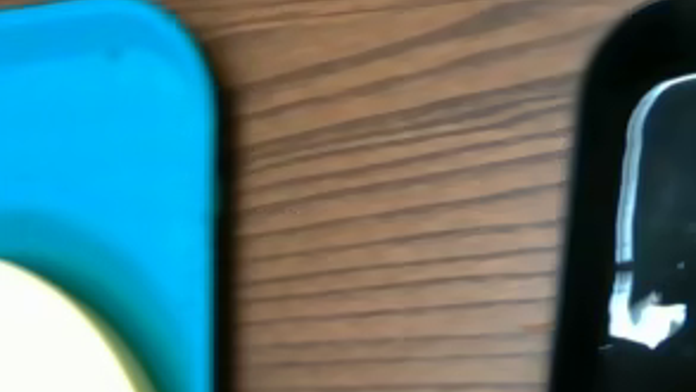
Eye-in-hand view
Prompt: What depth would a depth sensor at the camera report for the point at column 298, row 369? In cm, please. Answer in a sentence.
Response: Seen from the camera, the point at column 298, row 369 lies at a depth of 24.6cm.

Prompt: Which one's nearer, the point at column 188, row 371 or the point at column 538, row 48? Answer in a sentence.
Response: When the point at column 188, row 371 and the point at column 538, row 48 are compared by distance to the camera, the closer is the point at column 538, row 48.

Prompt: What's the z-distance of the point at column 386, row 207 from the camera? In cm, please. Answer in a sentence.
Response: The scene depth at the point at column 386, row 207 is 23.8cm.

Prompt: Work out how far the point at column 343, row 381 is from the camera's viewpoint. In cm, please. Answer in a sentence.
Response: Looking through the camera, the point at column 343, row 381 is about 23.9cm away.

